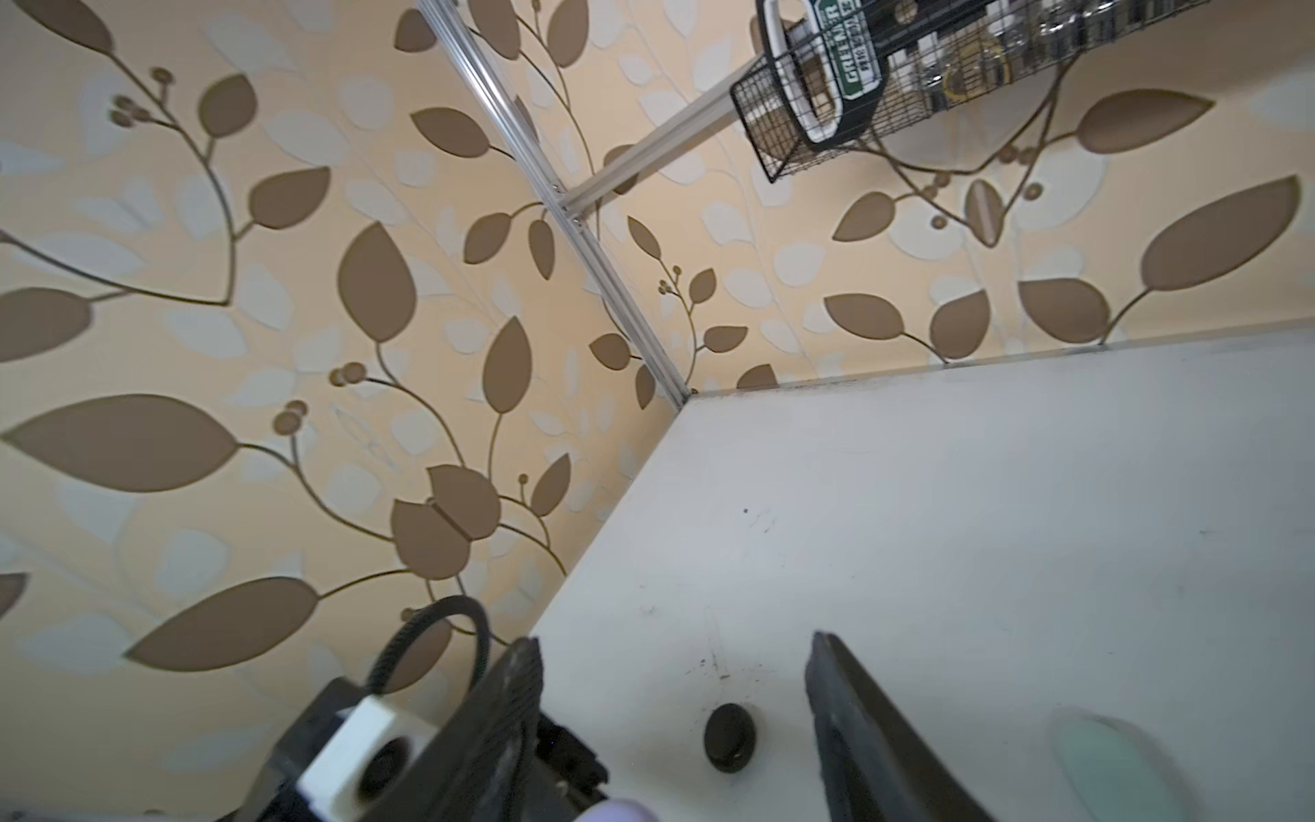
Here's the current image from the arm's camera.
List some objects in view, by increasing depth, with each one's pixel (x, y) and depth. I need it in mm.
pale green object: [1105, 766], 270 mm
black wire basket: [849, 73], 369 mm
black round object: [730, 732], 403 mm

